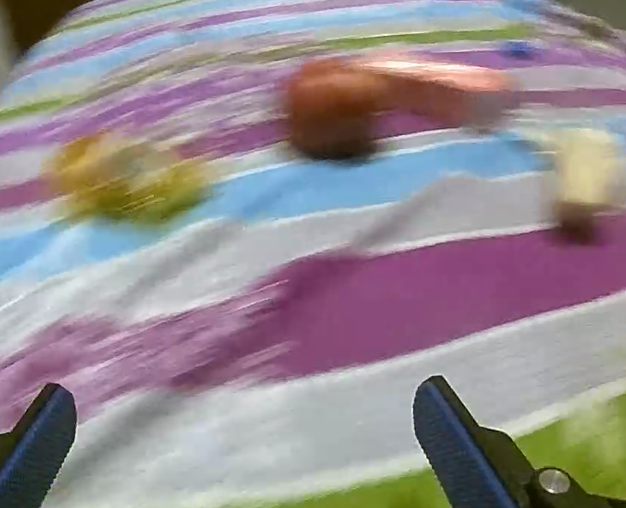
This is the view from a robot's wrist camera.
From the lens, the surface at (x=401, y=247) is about 9 inches away.
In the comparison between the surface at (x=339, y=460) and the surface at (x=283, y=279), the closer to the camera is the surface at (x=339, y=460).
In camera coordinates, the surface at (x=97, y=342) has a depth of 8 inches.
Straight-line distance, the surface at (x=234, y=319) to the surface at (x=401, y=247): 4 inches.
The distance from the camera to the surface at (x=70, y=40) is 27 inches.
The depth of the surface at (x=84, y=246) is 10 inches.
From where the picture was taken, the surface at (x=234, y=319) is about 8 inches away.
